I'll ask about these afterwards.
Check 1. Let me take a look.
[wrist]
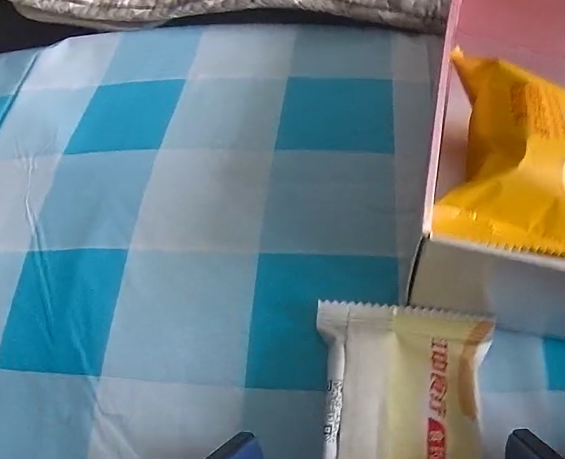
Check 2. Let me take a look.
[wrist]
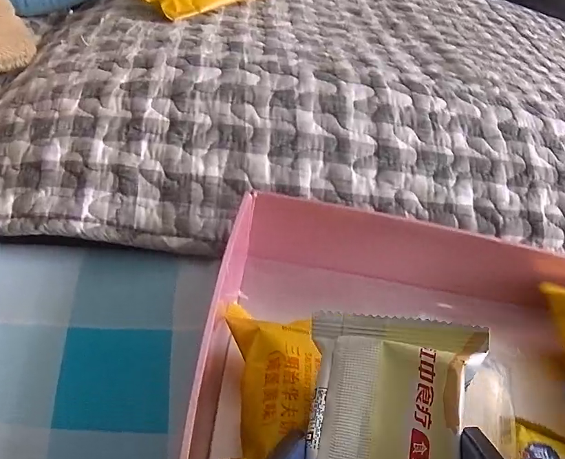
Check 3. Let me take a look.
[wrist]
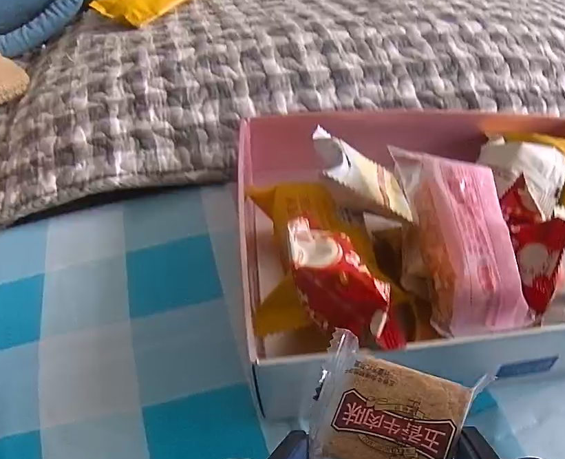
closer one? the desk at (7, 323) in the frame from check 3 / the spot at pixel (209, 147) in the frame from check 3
desk at (7, 323) in the frame from check 3
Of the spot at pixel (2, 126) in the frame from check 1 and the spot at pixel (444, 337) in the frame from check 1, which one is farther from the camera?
spot at pixel (2, 126) in the frame from check 1
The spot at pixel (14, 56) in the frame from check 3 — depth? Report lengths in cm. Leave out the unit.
53.0
